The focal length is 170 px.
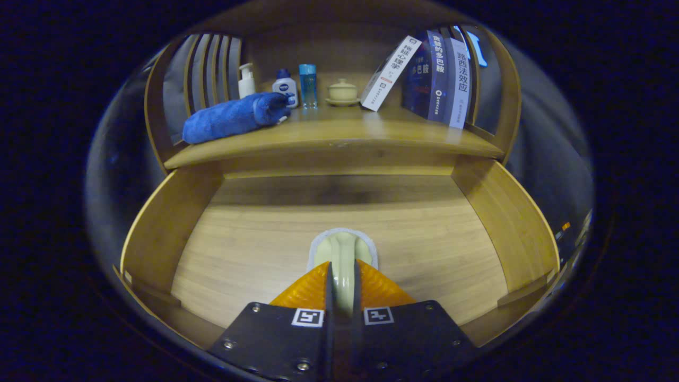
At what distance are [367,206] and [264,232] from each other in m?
0.161

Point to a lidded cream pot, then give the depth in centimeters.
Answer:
(343, 90), 31.9 centimeters

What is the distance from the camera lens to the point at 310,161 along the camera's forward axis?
11.94 inches

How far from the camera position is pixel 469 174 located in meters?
0.255

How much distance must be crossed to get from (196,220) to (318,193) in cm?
23.4

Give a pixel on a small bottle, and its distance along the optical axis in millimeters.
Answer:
(285, 85), 319 millimeters

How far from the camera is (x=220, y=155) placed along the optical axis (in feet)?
0.547

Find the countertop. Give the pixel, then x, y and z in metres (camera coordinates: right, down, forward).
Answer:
[340, 136], at (-0.003, -0.079, 0.182)

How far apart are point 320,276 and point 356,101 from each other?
402mm

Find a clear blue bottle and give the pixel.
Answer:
[308, 85]

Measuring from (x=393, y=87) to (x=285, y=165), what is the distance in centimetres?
39.1

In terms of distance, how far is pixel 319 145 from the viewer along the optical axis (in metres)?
0.174

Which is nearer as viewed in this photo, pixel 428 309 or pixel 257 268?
pixel 428 309

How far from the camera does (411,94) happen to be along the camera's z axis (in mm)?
323

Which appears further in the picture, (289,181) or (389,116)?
(289,181)

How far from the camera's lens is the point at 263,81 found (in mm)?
348

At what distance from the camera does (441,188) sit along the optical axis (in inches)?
11.87

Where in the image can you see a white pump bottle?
[246,79]

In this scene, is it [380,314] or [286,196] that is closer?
[380,314]

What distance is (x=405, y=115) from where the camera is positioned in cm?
30.0

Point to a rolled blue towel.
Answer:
(231, 117)

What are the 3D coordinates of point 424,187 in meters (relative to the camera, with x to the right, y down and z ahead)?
(0.156, -0.024, 0.306)

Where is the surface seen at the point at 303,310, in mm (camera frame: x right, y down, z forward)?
(-19, 63, 66)
